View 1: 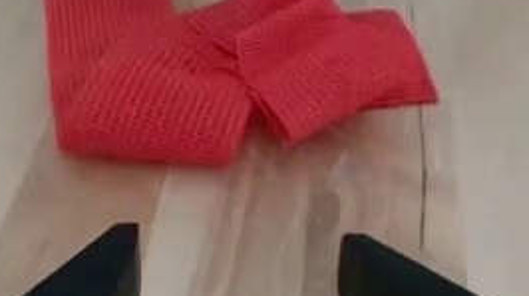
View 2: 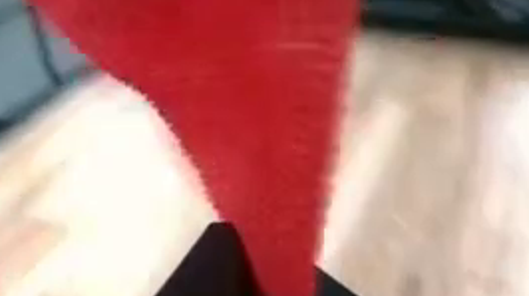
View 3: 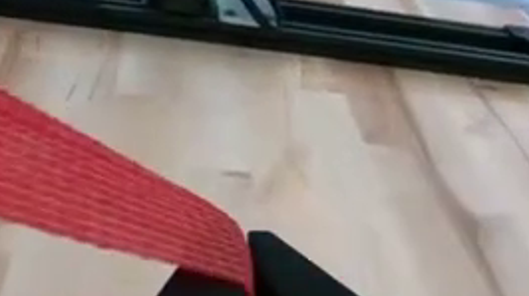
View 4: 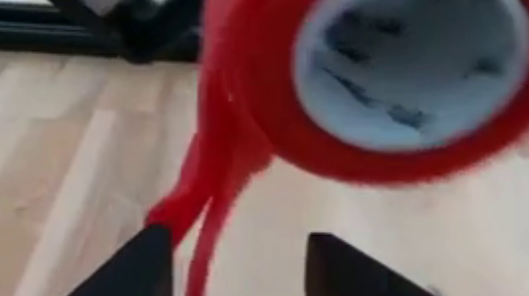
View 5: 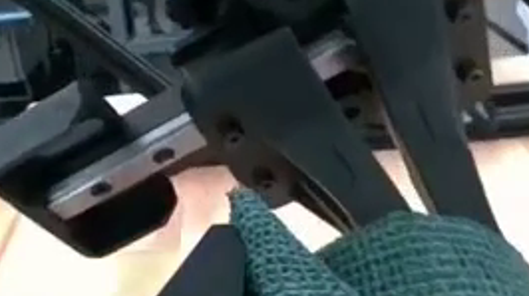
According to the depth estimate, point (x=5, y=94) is 2277 millimeters from the camera.
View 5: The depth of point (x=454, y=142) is 128 millimeters.
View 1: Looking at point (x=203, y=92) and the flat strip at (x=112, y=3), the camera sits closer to point (x=203, y=92).
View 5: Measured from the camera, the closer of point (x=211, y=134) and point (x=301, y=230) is point (x=211, y=134).
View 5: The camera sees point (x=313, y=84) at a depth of 140 millimeters.
